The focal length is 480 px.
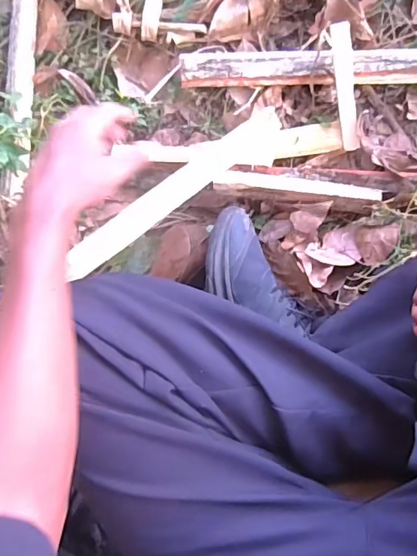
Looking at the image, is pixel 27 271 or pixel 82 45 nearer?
pixel 27 271

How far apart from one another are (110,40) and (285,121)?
27.2cm

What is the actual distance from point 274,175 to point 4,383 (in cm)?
39.3

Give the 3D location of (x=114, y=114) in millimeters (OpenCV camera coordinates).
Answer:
(-93, -163, 493)

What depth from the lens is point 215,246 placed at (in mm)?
559

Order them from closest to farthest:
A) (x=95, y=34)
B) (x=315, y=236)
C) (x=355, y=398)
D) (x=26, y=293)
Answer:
(x=26, y=293) < (x=355, y=398) < (x=315, y=236) < (x=95, y=34)

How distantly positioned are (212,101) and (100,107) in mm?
233

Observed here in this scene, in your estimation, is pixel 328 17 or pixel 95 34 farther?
pixel 95 34

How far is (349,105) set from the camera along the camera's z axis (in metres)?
0.604

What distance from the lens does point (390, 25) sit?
2.014 feet

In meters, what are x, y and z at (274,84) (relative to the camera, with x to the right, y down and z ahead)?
(0.090, -0.260, 0.642)

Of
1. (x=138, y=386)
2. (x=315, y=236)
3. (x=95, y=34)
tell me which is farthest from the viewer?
(x=95, y=34)

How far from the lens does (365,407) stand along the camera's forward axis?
19.18 inches

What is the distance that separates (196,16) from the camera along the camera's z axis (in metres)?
0.667

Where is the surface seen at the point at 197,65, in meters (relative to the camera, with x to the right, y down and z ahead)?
(-0.014, -0.285, 0.652)

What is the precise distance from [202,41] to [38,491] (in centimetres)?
58.9

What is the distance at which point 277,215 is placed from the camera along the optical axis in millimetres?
621

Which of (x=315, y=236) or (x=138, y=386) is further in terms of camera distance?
(x=315, y=236)

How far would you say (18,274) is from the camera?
0.396 metres

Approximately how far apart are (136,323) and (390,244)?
0.302 meters

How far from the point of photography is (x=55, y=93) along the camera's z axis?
27.02 inches

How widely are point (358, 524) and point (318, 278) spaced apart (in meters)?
0.264

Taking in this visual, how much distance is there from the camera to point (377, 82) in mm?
615
